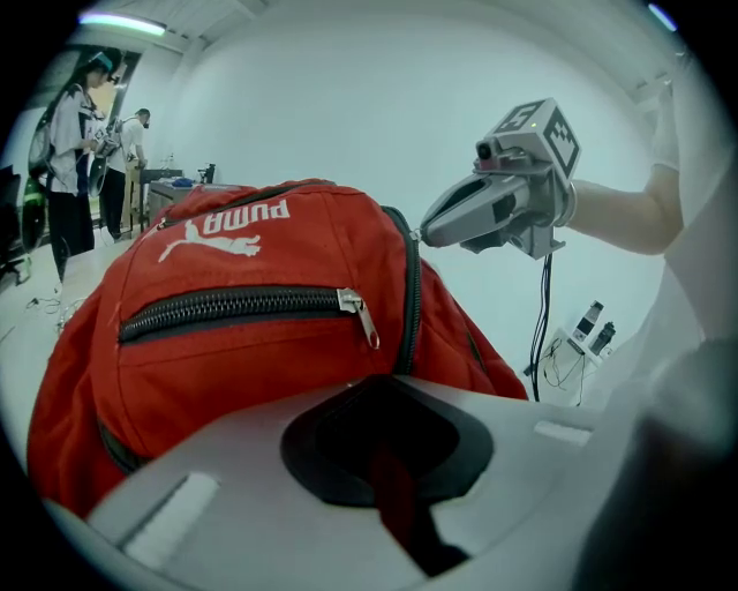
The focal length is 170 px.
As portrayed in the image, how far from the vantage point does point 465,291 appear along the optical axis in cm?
90.2

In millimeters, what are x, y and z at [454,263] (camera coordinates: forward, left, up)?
(862, -439, 165)

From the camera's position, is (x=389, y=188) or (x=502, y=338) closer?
(x=389, y=188)

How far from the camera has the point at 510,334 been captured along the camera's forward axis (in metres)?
0.929

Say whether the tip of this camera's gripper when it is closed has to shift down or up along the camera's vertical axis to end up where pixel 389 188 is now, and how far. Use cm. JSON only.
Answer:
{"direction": "up", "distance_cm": 58.9}

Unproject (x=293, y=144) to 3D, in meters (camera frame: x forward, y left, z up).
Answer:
(0.797, 0.469, 0.900)

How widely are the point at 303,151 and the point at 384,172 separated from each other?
0.508 metres

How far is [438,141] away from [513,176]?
83.4 cm

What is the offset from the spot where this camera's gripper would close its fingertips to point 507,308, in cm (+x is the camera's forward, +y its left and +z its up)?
(76.5, -79.6, -2.8)

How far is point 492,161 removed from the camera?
13.7 cm

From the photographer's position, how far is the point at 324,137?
0.752 m

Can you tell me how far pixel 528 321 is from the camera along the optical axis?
2.889 feet

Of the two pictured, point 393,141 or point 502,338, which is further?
point 502,338

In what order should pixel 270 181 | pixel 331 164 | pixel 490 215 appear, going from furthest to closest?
pixel 270 181
pixel 331 164
pixel 490 215

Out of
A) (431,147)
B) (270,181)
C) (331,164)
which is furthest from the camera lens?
(270,181)

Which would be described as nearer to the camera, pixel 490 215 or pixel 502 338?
pixel 490 215

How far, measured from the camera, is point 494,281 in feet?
2.775

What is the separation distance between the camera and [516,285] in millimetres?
815

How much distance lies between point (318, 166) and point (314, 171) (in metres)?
0.038

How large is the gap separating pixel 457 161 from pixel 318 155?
2.399 ft

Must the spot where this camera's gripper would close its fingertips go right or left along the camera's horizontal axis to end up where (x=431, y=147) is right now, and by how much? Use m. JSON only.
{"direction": "right", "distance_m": 0.281}

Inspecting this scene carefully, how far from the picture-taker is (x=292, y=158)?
0.833 metres

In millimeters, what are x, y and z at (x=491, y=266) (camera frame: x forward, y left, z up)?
(816, -640, 155)

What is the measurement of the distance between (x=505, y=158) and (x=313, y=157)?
1048 millimetres

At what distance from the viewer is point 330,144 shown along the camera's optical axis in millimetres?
763

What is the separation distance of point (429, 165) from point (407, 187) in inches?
6.07

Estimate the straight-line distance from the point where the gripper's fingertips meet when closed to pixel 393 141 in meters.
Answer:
1.010
